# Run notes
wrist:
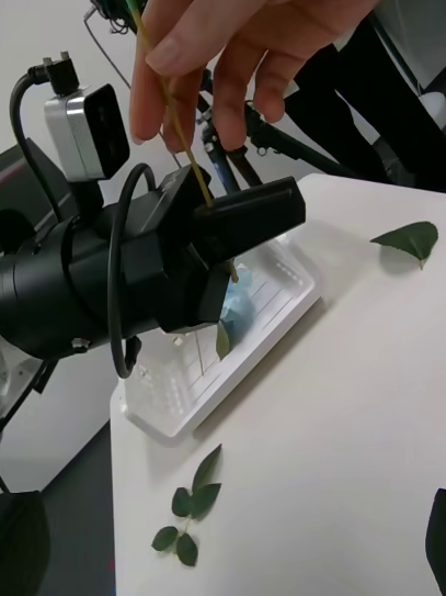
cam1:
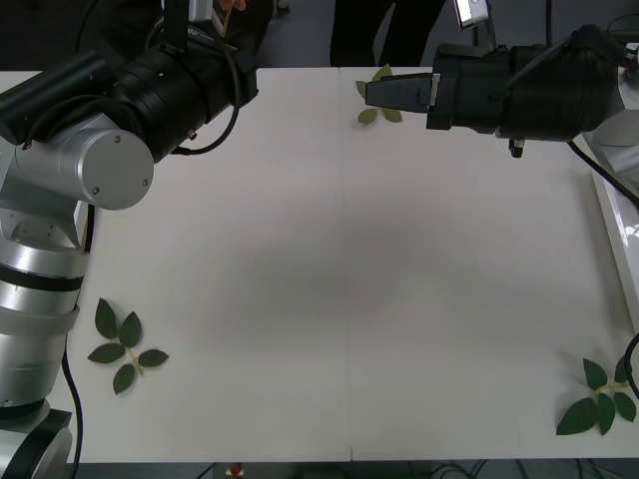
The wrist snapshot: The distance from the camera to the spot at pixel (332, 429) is fifty centimetres.
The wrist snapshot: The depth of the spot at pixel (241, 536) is fifty centimetres.
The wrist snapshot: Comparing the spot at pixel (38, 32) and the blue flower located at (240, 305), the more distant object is the spot at pixel (38, 32).
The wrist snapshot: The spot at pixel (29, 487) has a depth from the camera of two hundred eighty-nine centimetres.
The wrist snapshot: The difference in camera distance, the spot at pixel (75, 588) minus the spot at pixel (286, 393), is one hundred forty-three centimetres.
